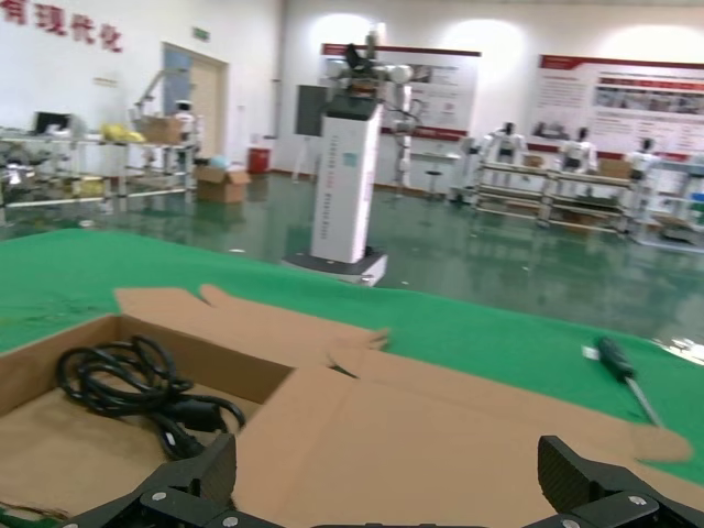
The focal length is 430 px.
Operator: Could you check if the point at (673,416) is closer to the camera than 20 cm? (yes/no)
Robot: no
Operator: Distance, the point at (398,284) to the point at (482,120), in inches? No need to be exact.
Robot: approx. 159 in
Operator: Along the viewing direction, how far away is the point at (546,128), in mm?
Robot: approx. 6017 mm
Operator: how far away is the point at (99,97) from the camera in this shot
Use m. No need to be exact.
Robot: approx. 4.87 m
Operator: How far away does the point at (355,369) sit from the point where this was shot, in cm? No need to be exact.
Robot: approx. 40 cm
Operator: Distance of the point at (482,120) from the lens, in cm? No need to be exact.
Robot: approx. 624 cm
